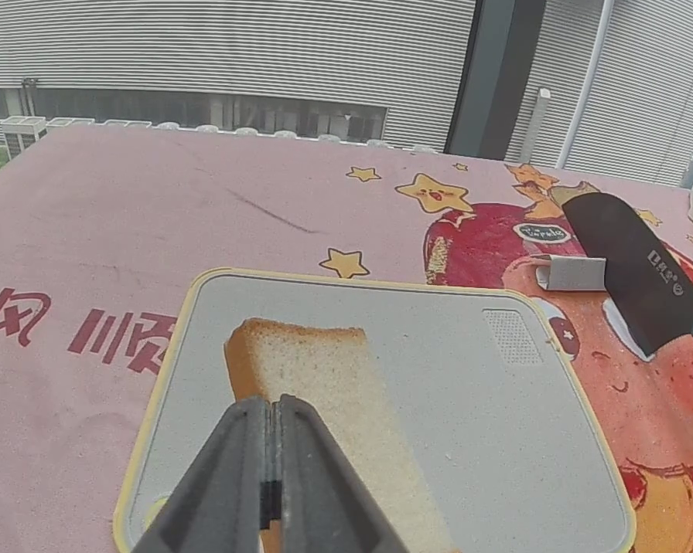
[request] What's the camera's distance to the surface at 168,348 (mm)?
[reply] approximately 233 mm
[request] What's the camera's distance to the surface at 582,385 (mm)?
[reply] approximately 268 mm
[request] What's the camera's distance to the surface at 445,286 (mm)?
[reply] approximately 327 mm
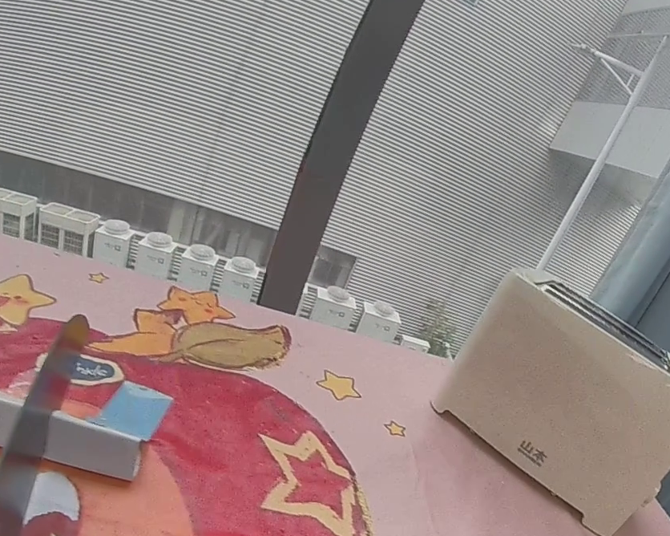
[request] What's the camera's distance to the surface at 666,238 (mm)?
[reply] approximately 619 mm
[request] What's the camera's distance to the surface at 324,425 (mm)?
[reply] approximately 330 mm
[request] What's the camera's distance to the surface at 424,497 (mm)?
[reply] approximately 281 mm
